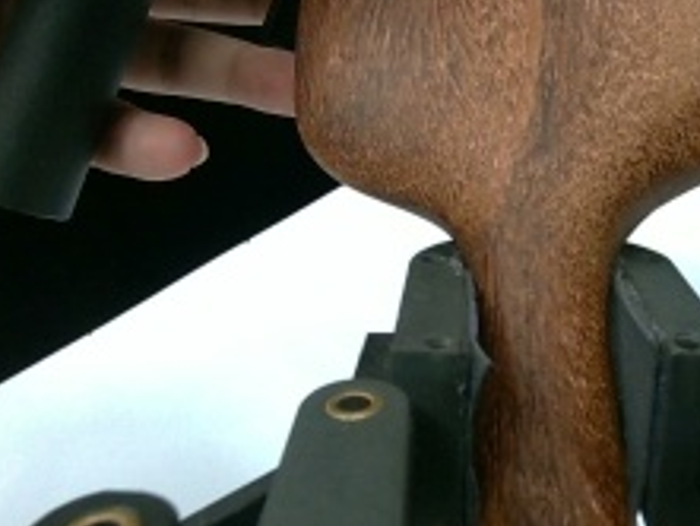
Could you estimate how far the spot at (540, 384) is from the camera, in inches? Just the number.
3.2
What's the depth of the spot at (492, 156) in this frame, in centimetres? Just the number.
8.7
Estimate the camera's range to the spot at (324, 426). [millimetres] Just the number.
67
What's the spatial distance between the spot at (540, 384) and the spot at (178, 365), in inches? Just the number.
15.3
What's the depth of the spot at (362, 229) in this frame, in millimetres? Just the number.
511
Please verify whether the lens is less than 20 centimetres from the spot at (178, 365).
No.
